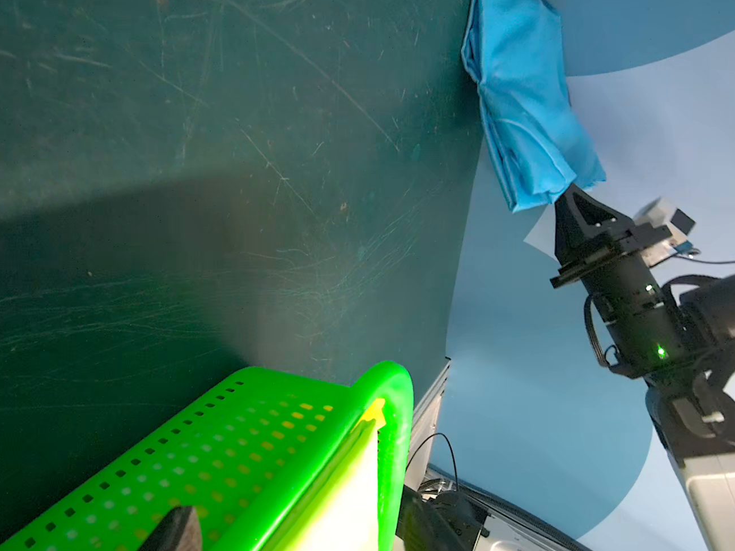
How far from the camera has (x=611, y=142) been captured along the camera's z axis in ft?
1.880

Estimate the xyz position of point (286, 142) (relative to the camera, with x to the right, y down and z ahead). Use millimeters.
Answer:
(-48, -72, 216)

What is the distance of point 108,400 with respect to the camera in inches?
6.16

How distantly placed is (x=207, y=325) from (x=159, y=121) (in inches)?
3.99

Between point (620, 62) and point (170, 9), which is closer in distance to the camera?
point (170, 9)

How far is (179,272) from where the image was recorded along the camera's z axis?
173mm

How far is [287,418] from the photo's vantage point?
0.609 ft

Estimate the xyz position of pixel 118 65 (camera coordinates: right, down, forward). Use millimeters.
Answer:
(-91, -72, 126)

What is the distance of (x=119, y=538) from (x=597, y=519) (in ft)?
3.019

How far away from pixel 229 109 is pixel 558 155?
378 millimetres

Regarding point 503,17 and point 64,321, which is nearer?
point 64,321

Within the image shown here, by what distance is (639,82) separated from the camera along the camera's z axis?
538 millimetres

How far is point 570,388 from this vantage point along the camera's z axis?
723mm

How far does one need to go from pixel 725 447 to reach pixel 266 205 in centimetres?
46.1

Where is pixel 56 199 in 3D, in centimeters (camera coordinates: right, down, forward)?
(-11.0, -2.5, 11.8)

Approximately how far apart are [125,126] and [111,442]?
5.33 inches

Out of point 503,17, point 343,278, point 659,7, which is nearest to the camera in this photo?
point 343,278

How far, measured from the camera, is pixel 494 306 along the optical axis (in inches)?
28.28

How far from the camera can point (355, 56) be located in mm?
252

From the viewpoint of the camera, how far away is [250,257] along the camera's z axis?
8.46 inches

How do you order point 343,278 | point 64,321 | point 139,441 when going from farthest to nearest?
point 343,278 > point 139,441 > point 64,321

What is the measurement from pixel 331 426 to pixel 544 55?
49.4cm

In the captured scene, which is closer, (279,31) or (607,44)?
(279,31)
